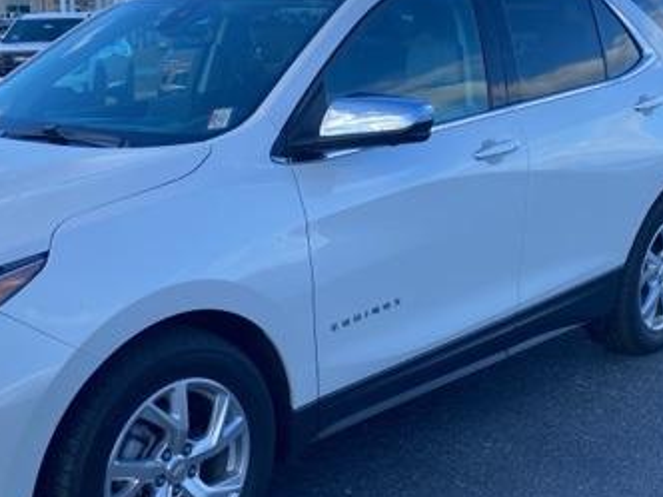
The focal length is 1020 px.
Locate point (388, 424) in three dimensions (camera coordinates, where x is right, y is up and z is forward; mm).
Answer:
(248, -769, 4485)

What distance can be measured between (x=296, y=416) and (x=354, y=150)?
0.89m

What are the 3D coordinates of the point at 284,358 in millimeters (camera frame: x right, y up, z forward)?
(-148, -348, 3233)

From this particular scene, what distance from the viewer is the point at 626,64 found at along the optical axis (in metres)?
5.06

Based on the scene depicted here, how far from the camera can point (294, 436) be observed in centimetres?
336

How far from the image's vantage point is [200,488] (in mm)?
3094

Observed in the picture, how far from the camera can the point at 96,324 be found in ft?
8.58

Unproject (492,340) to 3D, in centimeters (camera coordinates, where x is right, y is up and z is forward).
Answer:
(64, -37, 418)

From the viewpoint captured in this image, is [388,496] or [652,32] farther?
[652,32]

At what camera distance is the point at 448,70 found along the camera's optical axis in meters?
4.04

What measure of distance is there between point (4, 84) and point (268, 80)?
1442 mm

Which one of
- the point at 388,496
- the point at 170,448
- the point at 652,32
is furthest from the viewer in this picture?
the point at 652,32

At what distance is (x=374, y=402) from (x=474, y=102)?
125 cm

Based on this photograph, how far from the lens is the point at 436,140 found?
3812 millimetres

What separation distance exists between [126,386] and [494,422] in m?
2.23

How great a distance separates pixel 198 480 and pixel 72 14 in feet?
59.1

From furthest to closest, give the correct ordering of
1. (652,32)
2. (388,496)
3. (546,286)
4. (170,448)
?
(652,32)
(546,286)
(388,496)
(170,448)

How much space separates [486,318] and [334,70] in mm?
1220

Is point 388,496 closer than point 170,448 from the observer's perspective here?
No

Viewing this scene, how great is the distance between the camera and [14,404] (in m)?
2.47

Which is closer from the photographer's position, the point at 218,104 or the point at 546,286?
the point at 218,104

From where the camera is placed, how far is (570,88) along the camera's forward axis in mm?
4639

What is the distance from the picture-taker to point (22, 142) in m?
3.43
